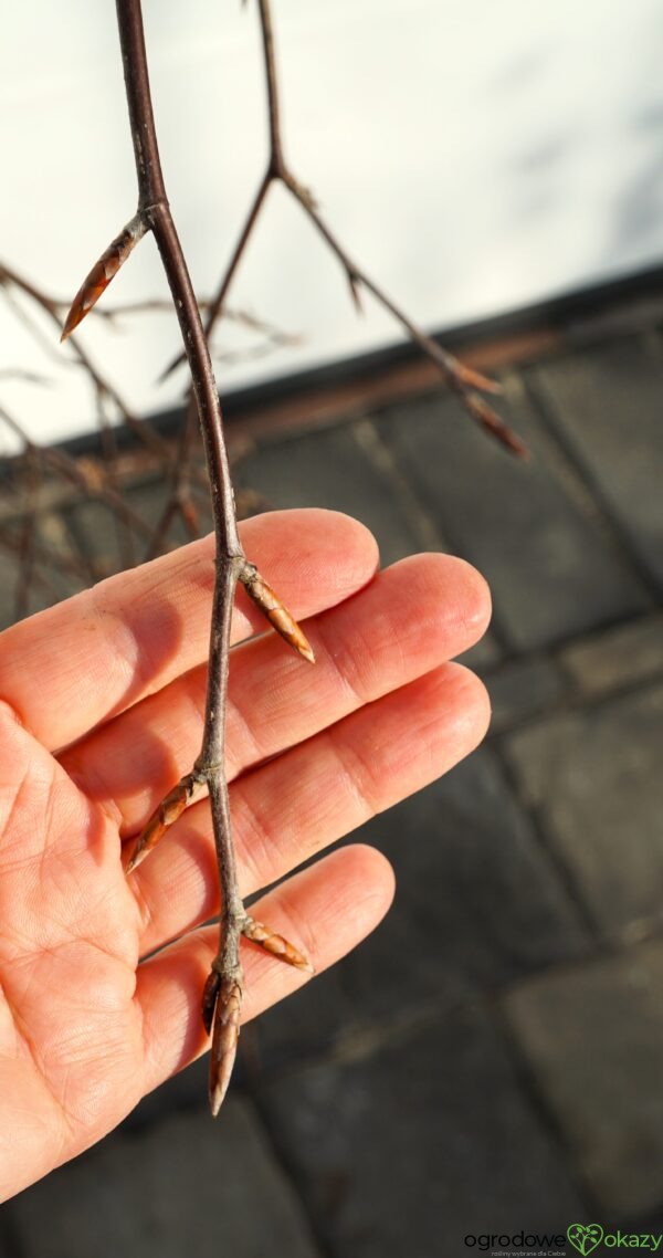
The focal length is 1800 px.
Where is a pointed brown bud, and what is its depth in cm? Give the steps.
Pixel: (224, 1039)
Endpoints: (214, 1118), (232, 978)
Span in the image = √((232 - 214)² + (1118 - 978)²) = 141 px
Physical span ≈ 2.3 cm
Depth = focal length × physical span / span in the image = 1800 × 2.3 / 141 = 29.4 cm
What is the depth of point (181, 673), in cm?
35.8
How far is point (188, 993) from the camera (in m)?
0.353
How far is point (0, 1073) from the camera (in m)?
0.334
